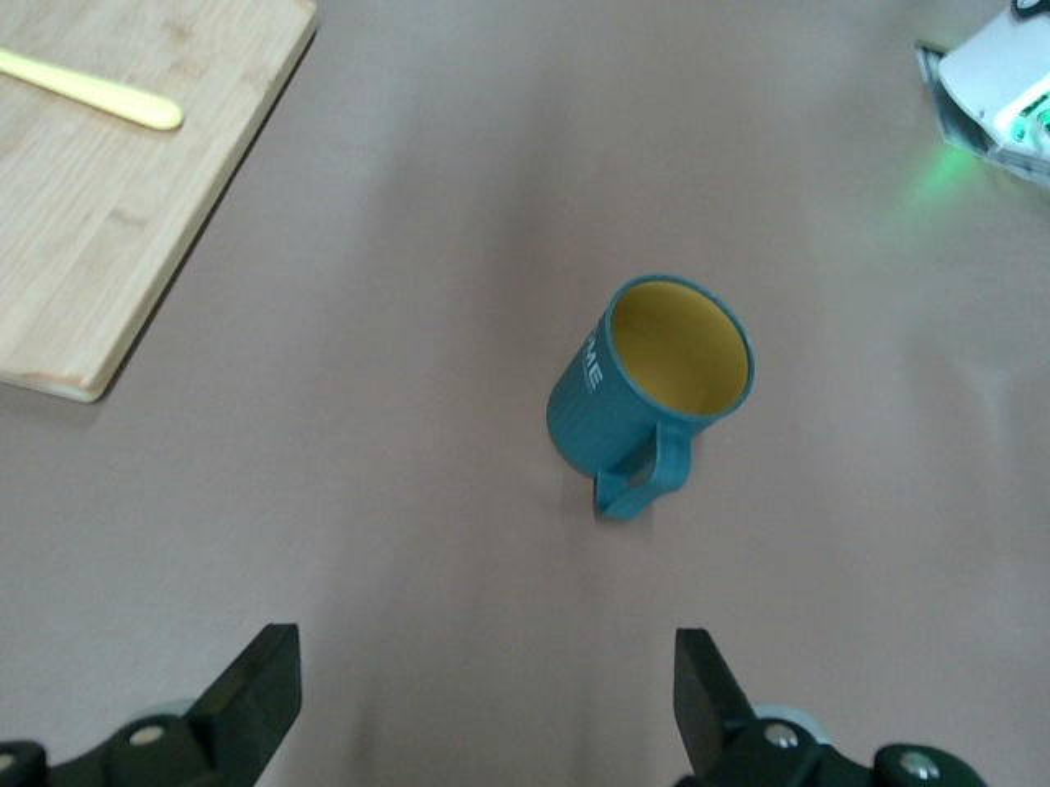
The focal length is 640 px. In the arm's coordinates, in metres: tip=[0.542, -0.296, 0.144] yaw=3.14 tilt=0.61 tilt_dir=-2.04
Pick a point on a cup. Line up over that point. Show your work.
Cup: at (665, 364)
Going straight down, the gripper lands at: (413, 669)
Error right in the image ≈ 0.127 m
Error up in the image ≈ 0.158 m
Image right, in the arm's axes = (cos(yaw), sin(yaw)) = (cos(3.14), sin(3.14)) = (-1.000, 0.002)
Image up, in the arm's axes = (-sin(yaw), cos(yaw)) = (-0.002, -1.000)
Move = error right × image right + error up × image up = 0.127 × (-1.000, 0.002) + 0.158 × (-0.002, -1.000) = (-0.127, -0.158) m
New position = tip + move = (0.542, -0.296) + (-0.127, -0.158) = (0.415, -0.454) m
Length of the move = √((-0.127)² + (-0.158)²) = 0.203 m
Lined up to begin with (within 0.02 m)? 0.203 ≥ 0.02, so no
